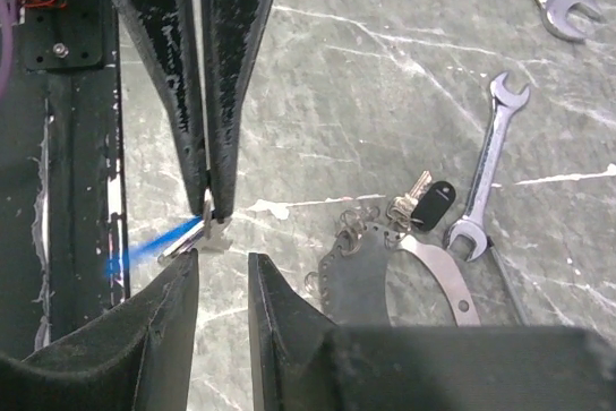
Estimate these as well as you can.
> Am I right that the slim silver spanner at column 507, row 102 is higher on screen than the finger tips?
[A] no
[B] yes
B
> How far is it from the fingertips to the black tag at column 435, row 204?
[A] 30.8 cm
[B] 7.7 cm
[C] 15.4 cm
A
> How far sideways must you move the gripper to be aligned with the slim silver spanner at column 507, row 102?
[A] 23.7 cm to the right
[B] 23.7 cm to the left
A
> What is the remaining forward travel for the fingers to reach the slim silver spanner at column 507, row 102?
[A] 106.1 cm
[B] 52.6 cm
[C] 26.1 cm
C
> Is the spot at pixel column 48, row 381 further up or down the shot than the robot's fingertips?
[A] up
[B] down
B
